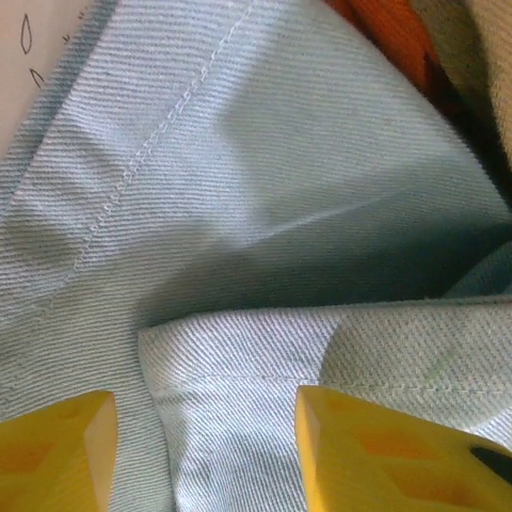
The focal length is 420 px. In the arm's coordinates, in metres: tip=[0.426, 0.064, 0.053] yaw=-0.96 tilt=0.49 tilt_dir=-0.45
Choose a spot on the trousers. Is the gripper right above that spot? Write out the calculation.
Trousers: at (277, 363)
Going straight down, the gripper lands at: (172, 371)
Gap right in the picture ~ 0.021 m
Gap up in the picture ~ 0.005 m
Picture right, in the arm's axes = (cos(yaw), sin(yaw)) = (cos(-0.96), sin(-0.96)) = (0.574, -0.819)
Picture up, in the arm's axes = (-sin(yaw), cos(yaw)) = (0.819, 0.574)
Move = gap right * picture right + gap up * picture up = 0.021 * (0.574, -0.819) + 0.005 * (0.819, 0.574) = (0.016, -0.014) m
Target = tip + move = (0.426, 0.064) + (0.016, -0.014) = (0.442, 0.050) m
Length of the move = sqrt(0.016**2 + (-0.014)**2) = 0.021 m
Lined up (within 0.02 m)? 0.021 >= 0.02, so no
